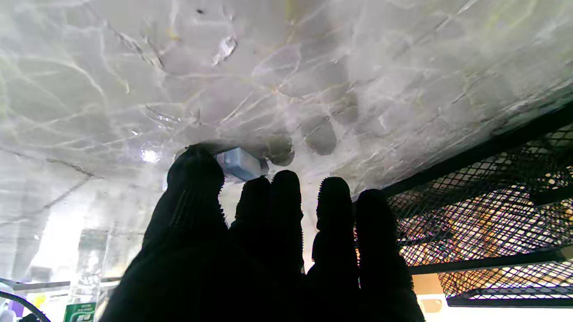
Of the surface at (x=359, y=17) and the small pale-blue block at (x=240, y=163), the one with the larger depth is the small pale-blue block at (x=240, y=163).
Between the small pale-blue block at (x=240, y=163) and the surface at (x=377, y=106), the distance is 2.6 inches.
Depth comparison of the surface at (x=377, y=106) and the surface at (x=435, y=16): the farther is the surface at (x=377, y=106).
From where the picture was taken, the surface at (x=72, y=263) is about 15.5 inches away.
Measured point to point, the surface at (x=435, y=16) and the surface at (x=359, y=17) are 0.9 inches apart.
